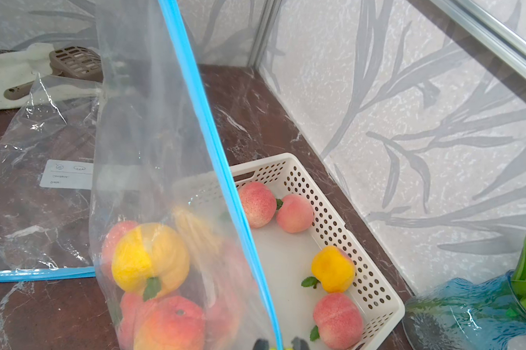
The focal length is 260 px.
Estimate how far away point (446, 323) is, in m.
0.456
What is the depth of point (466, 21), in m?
0.412
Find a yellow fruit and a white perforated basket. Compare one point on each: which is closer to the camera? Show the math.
Yellow fruit: pixel (332, 268), depth ≈ 44.2 cm
White perforated basket: pixel (288, 251), depth ≈ 49.7 cm
Depths: 44.2 < 49.7
Closer: yellow fruit
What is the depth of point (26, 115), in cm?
44.2
